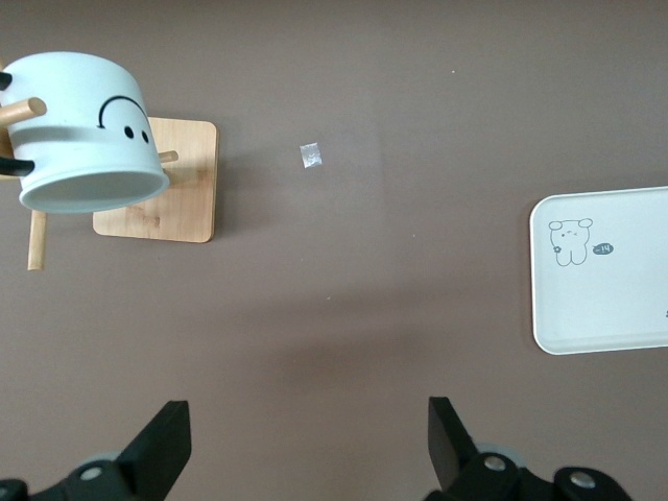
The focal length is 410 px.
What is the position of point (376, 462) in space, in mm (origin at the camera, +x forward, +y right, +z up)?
(580, 56, -300)

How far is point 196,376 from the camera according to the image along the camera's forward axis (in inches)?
22.44

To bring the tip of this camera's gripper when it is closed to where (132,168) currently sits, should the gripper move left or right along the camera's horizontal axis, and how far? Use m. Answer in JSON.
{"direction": "left", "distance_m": 0.130}

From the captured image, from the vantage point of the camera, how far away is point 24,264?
55.6cm

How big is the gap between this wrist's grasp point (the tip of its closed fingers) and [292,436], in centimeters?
46.2

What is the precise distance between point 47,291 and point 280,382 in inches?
13.75

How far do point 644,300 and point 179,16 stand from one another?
0.74 meters

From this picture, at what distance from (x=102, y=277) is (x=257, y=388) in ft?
0.87

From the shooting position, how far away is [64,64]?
25.4 cm

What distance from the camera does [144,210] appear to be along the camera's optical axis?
53.8 centimetres

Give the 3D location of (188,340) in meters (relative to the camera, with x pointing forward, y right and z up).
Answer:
(0.565, -0.209, -0.120)

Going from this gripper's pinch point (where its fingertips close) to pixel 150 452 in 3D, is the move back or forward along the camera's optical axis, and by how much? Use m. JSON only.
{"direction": "back", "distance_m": 0.047}

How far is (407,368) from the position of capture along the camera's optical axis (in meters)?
0.57

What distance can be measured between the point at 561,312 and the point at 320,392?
352mm

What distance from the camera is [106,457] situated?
0.58m

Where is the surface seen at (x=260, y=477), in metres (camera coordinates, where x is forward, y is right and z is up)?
(0.584, -0.112, -0.323)

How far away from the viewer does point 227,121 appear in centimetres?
53.6

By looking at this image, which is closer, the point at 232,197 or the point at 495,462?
the point at 495,462

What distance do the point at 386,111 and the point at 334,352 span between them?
0.34 metres

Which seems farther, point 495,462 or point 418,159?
point 418,159

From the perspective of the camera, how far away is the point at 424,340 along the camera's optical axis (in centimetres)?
56.3

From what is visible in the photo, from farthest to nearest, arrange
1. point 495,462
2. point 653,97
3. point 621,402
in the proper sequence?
point 621,402, point 653,97, point 495,462

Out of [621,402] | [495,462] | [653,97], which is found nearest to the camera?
[495,462]

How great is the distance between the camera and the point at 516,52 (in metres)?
0.53

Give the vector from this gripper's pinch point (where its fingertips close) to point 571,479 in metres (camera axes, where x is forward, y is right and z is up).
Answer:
(-0.068, 0.067, 0.008)

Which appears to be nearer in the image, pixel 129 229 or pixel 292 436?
pixel 129 229

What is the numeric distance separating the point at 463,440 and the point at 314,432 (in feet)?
1.66
